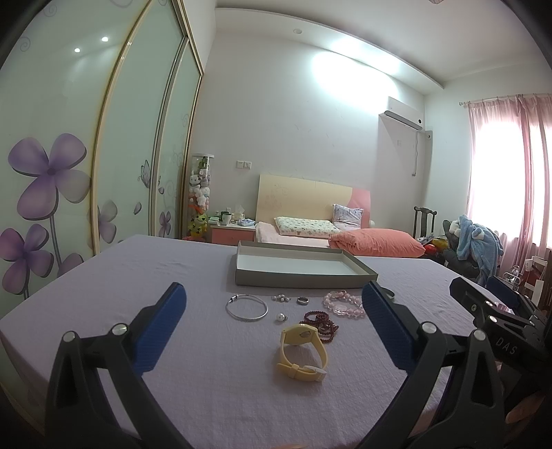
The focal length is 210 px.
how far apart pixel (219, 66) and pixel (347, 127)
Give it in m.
Roughly 1.896 meters.
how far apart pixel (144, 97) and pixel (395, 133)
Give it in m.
Roughly 3.196 meters.
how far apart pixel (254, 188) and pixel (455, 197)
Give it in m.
Roughly 2.810 meters.
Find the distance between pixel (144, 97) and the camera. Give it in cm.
Roughly 102.2 centimeters.
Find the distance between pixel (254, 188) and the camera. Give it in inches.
Roughly 98.0 inches.
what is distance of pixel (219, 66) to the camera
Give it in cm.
Roughly 211.7 centimeters.
